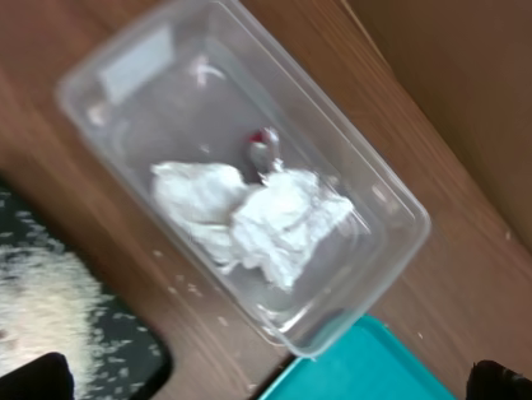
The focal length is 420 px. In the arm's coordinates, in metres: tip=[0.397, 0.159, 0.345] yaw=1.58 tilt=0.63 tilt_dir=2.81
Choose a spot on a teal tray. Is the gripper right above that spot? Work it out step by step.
Teal tray: pixel (362, 394)
Where the gripper would land: (188, 305)
Offset right in the image ≈ 0.195 m
Offset up in the image ≈ -0.098 m
Image right, in the arm's axes = (cos(yaw), sin(yaw)) = (cos(1.58), sin(1.58)) = (-0.009, 1.000)
Image up, in the arm's axes = (-sin(yaw), cos(yaw)) = (-1.000, -0.009)
Move = offset right × image right + offset up × image up = 0.195 × (-0.009, 1.000) + (-0.098) × (-1.000, -0.009) = (0.096, 0.196) m
Goal = tip + move = (0.397, 0.159) + (0.096, 0.196) = (0.493, 0.355) m
Length of the move = √(0.096² + 0.196²) = 0.218 m
Lined up (within 0.02 m)? 0.218 ≥ 0.02, so no
